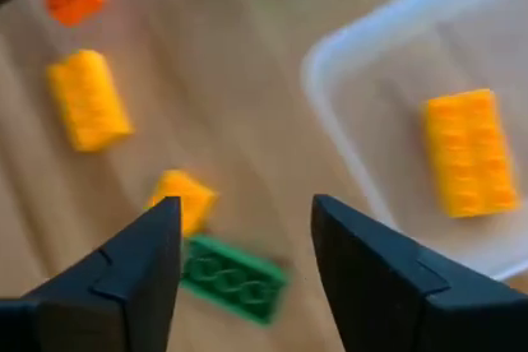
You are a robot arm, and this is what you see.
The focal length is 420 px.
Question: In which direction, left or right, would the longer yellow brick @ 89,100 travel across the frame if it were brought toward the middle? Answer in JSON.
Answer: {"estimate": "right"}

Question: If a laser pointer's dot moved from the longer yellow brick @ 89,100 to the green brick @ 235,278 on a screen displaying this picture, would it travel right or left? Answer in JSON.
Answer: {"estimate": "right"}

